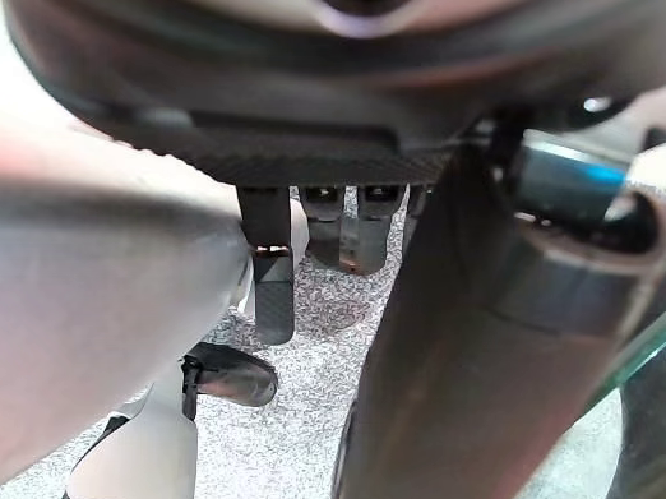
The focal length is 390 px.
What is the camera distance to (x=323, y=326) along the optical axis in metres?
0.56

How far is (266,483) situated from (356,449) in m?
0.61

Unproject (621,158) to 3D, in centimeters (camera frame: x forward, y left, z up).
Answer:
(5.3, -3.9, 1.2)

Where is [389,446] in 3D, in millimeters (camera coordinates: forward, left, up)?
(75, -12, -40)

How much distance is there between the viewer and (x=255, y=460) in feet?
1.92

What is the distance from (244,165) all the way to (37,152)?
0.04 m

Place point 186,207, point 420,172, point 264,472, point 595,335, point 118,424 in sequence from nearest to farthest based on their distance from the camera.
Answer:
point 595,335, point 420,172, point 186,207, point 118,424, point 264,472

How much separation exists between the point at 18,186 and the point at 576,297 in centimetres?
8.8

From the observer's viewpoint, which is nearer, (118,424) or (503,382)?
(503,382)

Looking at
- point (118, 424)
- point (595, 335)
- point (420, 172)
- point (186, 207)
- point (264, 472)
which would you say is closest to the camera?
point (595, 335)

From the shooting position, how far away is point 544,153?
5.4 centimetres

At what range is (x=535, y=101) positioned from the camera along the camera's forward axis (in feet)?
0.18

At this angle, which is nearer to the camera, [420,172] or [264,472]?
[420,172]

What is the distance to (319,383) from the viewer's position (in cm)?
56.8

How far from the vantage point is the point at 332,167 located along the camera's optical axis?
0.08 metres

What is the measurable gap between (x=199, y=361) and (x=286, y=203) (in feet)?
1.46

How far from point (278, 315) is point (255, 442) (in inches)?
20.33

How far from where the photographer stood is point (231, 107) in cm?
5.8

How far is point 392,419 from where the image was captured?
0.07 meters

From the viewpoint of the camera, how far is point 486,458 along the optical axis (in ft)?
0.23

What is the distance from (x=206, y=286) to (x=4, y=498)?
30.66 inches

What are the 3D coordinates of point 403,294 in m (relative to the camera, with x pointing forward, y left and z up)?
(0.069, -0.013, -0.008)

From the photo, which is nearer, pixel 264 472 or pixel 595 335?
pixel 595 335
